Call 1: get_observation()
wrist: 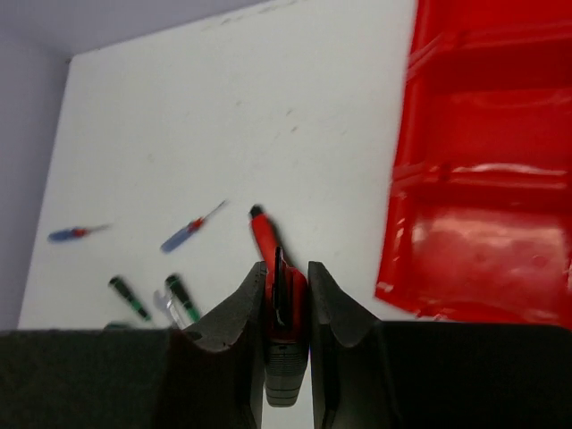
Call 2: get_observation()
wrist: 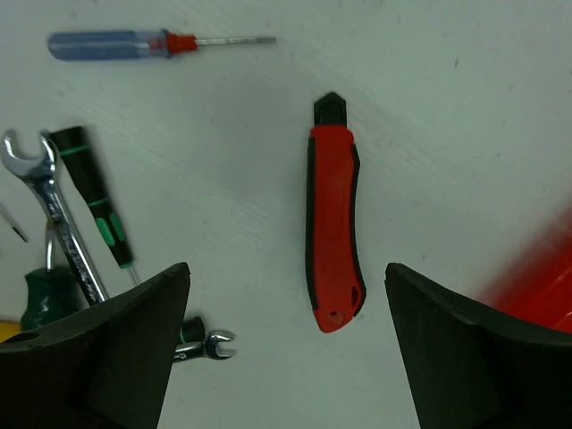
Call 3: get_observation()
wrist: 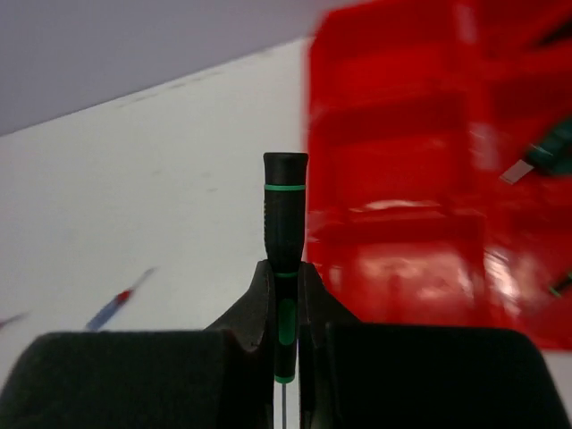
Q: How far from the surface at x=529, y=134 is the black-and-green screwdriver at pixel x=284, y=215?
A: I'd say 35.0 centimetres.
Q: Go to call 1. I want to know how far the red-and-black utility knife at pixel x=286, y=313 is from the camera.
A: 11.0 centimetres.
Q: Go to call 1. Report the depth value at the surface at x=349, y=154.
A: Maybe 42.4 centimetres.
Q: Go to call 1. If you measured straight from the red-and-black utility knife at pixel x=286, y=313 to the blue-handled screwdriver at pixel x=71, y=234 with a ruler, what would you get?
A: Close to 64.8 centimetres.
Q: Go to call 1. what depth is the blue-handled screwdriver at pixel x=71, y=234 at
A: Roughly 62.7 centimetres from the viewpoint.
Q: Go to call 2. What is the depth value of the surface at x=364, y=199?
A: 24.2 centimetres.
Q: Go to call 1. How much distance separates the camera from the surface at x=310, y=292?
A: I'd say 11.1 centimetres.
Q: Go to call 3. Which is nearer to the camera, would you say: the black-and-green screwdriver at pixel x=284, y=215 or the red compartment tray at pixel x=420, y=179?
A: It looks like the black-and-green screwdriver is nearer.
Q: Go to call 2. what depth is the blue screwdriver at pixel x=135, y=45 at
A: Roughly 20.1 centimetres.
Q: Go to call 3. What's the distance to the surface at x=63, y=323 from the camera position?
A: The surface at x=63, y=323 sits about 51.8 centimetres away.
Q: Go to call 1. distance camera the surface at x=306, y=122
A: The surface at x=306, y=122 sits about 45.8 centimetres away.
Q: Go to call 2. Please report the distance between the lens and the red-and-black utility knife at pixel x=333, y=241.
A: It's 23.0 centimetres away.
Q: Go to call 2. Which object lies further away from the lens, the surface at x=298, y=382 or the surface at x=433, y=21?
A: The surface at x=298, y=382 is the farther one.
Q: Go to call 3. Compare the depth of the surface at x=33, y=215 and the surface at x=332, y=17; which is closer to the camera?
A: The surface at x=332, y=17 sits closer.
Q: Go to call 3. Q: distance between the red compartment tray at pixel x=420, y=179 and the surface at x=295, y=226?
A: They're about 30.4 centimetres apart.
